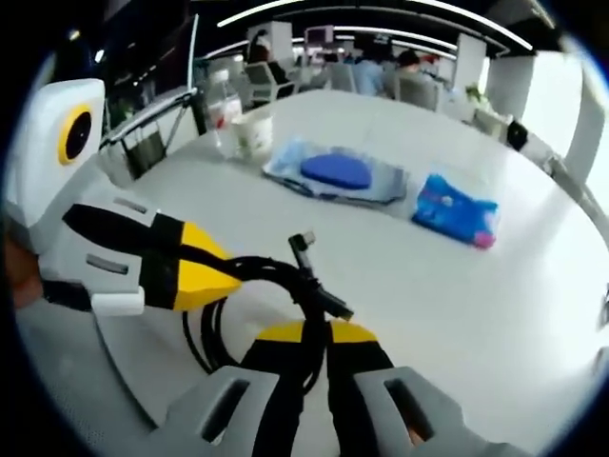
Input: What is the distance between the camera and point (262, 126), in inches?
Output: About 11.1 inches.
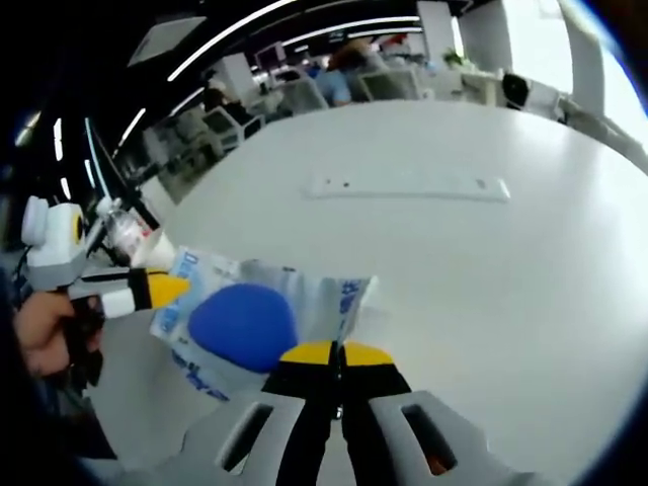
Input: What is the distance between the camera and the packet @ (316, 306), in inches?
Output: About 6.1 inches.
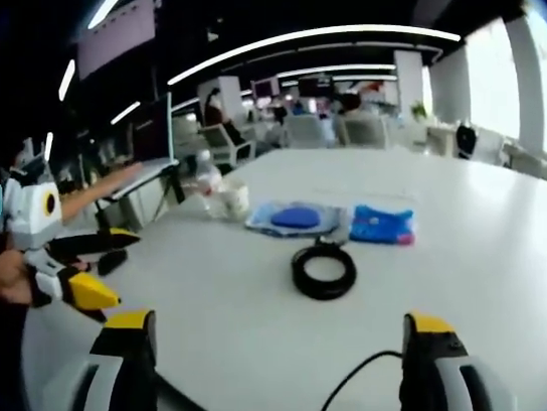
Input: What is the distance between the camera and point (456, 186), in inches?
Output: About 20.2 inches.
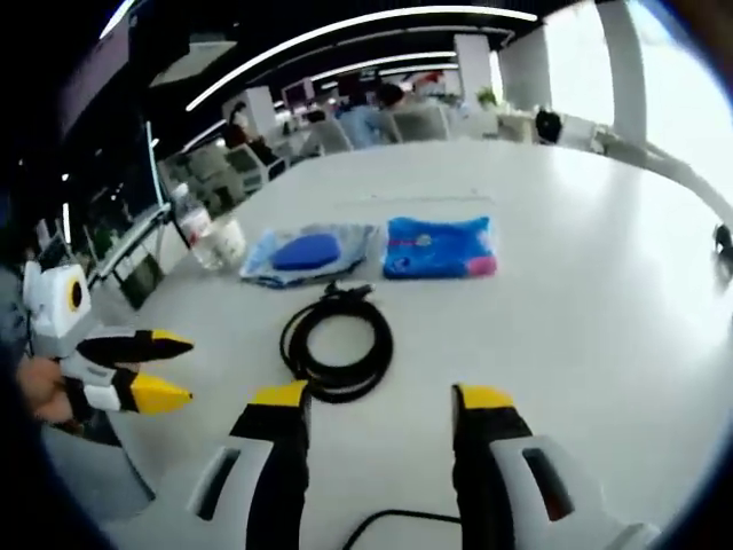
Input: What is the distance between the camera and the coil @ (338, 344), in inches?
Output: About 8.8 inches.
